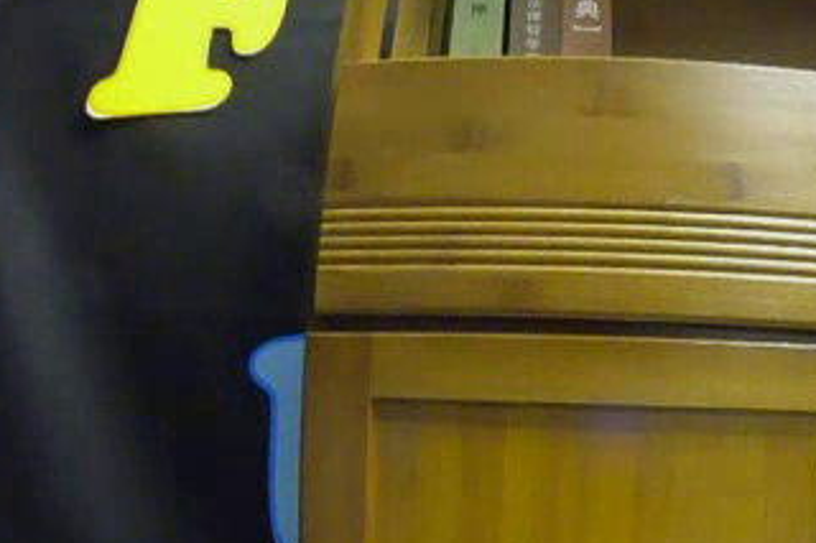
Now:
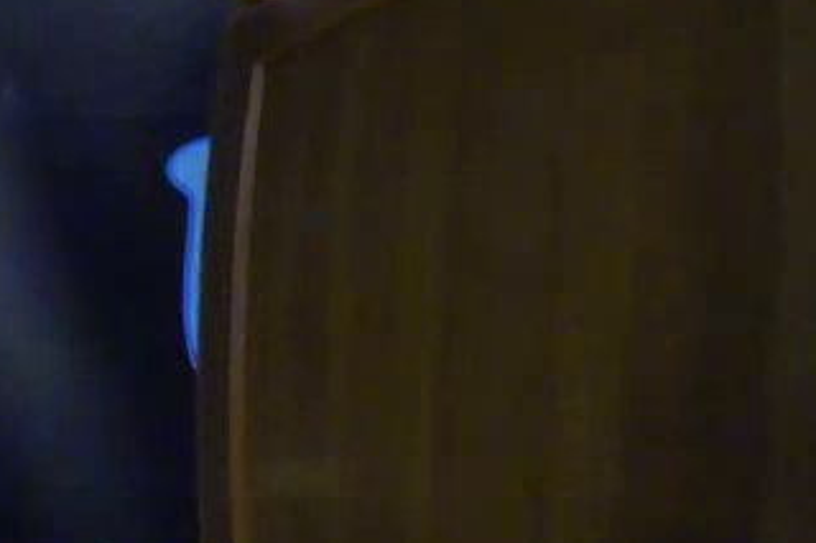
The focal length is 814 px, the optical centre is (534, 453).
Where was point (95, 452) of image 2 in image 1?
out of view
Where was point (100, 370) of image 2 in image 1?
out of view
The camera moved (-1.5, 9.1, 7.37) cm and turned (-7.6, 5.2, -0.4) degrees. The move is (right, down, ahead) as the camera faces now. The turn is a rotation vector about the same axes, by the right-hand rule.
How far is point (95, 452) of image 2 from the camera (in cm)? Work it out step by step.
In image 1: out of view, so can't triangulate
Depth ≈ 70.4 cm
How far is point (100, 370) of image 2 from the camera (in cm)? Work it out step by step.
In image 1: out of view, so can't triangulate
Depth ≈ 68.9 cm
